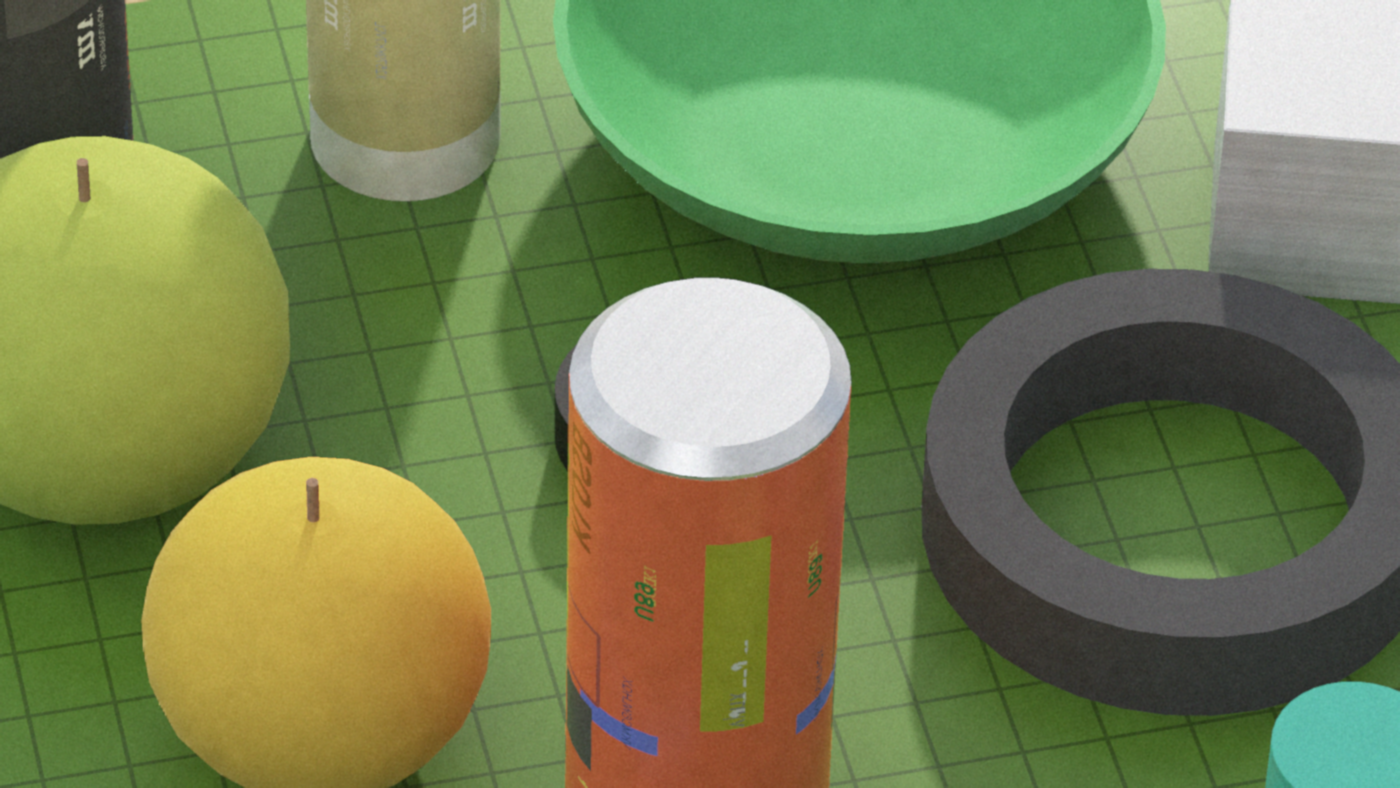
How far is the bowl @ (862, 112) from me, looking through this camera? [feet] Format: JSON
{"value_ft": 4.6}
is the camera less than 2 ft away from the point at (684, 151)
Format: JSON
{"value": false}
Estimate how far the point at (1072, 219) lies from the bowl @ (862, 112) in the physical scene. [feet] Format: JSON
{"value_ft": 0.2}
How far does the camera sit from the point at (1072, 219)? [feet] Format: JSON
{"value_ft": 4.6}
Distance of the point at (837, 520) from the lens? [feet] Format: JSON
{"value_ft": 3.9}
